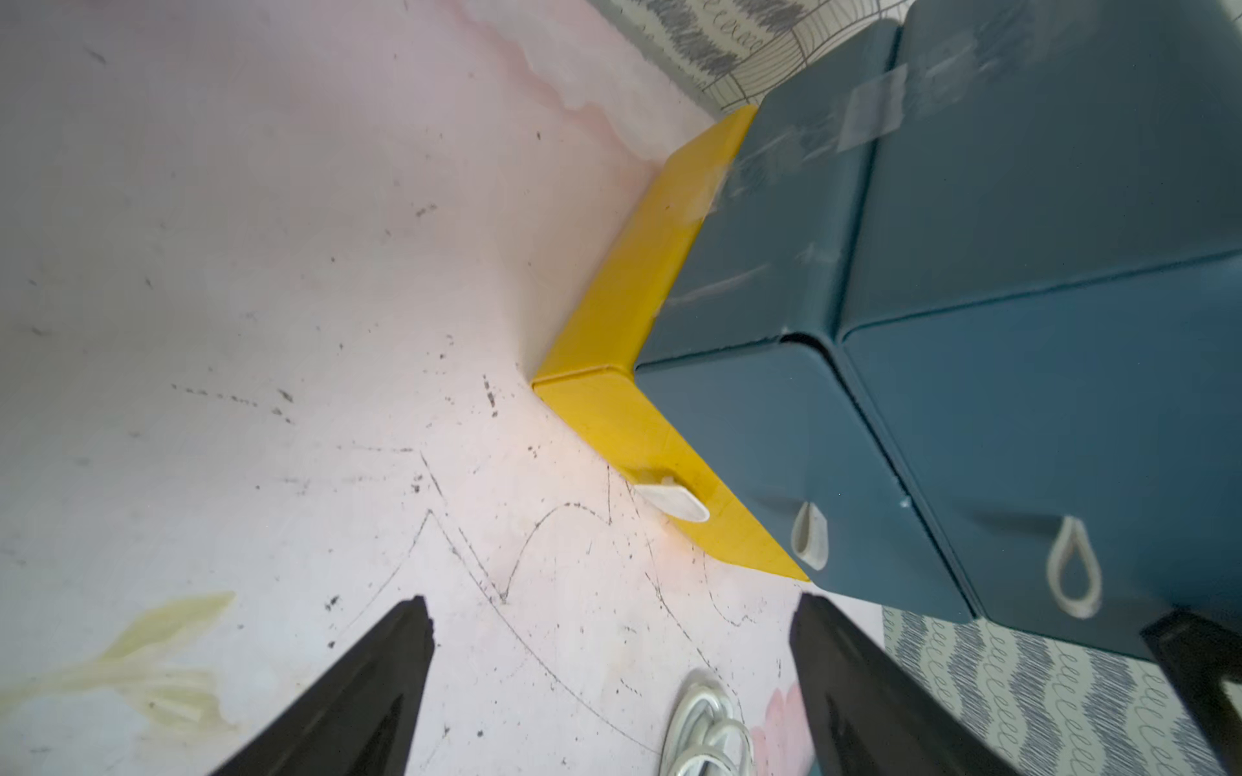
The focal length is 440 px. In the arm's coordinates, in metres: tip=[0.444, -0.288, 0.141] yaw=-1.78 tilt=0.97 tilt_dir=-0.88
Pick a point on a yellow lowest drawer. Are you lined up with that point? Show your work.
Yellow lowest drawer: at (584, 381)
Where the gripper would land if it went straight down: (417, 559)
Error right in the image ≈ 0.044 m
Error up in the image ≈ 0.070 m
Image right, in the arm's axes = (cos(yaw), sin(yaw)) = (cos(-1.78), sin(-1.78)) = (-0.208, -0.978)
Image up, in the arm's axes = (-sin(yaw), cos(yaw)) = (0.978, -0.208)
Move = error right × image right + error up × image up = 0.044 × (-0.208, -0.978) + 0.070 × (0.978, -0.208) = (0.059, -0.058) m
New position = tip + move = (0.444, -0.288) + (0.059, -0.058) = (0.503, -0.346) m
Length of the move = √(0.059² + (-0.058)²) = 0.083 m
Lined up (within 0.02 m)? 0.083 ≥ 0.02, so no
